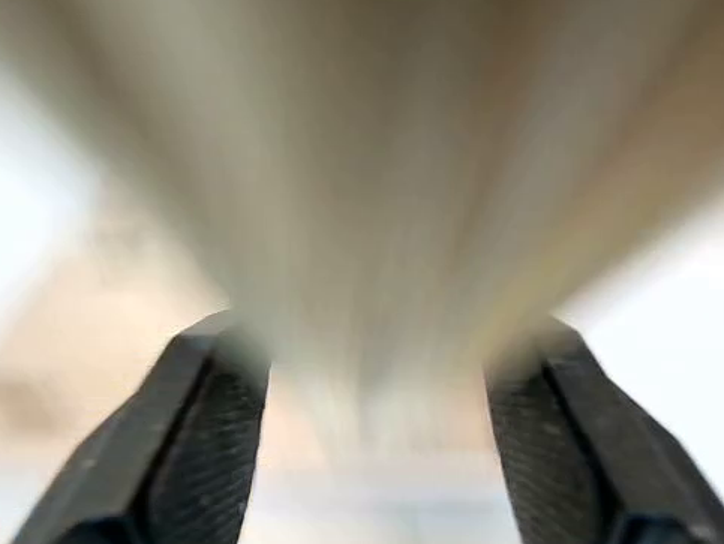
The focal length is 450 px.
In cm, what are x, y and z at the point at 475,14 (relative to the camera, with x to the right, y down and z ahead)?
(1.3, -2.9, 5.2)

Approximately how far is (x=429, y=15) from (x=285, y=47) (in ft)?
0.06

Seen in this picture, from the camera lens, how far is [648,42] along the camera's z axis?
58 millimetres

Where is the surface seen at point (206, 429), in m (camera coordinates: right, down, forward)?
(-0.022, 0.022, 0.063)

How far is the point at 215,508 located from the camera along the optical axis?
6.7 cm

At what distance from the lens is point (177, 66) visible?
6.4 centimetres

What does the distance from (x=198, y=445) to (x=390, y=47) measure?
57mm

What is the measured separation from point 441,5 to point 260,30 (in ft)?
0.07

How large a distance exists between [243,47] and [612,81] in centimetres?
4.8

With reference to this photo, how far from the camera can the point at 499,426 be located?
0.08 meters

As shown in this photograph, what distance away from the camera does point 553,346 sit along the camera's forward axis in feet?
0.23

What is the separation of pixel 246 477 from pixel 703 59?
0.312 ft

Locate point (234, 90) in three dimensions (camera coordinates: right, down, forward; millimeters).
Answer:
(-17, -25, 63)

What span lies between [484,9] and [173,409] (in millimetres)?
62

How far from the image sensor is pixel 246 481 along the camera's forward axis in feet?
0.26

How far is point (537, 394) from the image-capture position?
2.64 inches

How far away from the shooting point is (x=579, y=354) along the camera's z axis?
68mm

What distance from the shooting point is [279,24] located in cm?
5.5
